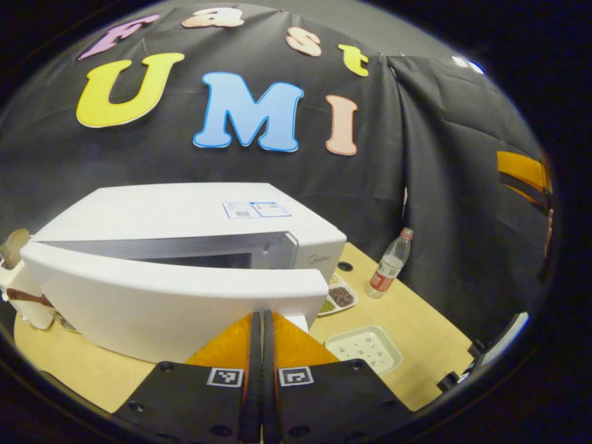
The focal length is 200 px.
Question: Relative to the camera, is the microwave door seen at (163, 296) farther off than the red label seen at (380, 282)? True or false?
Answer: false

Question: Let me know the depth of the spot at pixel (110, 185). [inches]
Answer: around 14 inches

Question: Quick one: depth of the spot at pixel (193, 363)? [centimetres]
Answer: around 6 centimetres

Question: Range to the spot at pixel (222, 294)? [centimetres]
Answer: around 11 centimetres

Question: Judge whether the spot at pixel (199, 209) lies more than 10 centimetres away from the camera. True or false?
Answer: true

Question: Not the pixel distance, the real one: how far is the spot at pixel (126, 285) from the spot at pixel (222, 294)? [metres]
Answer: around 0.07 metres

